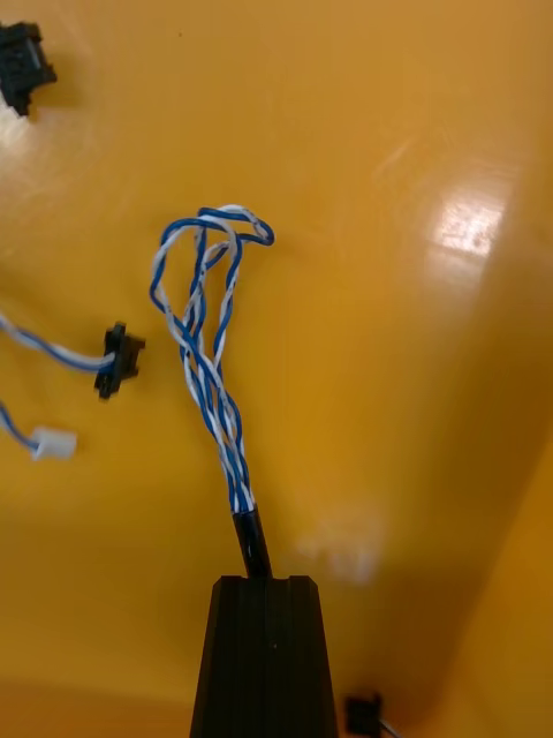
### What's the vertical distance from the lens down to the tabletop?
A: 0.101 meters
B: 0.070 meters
A

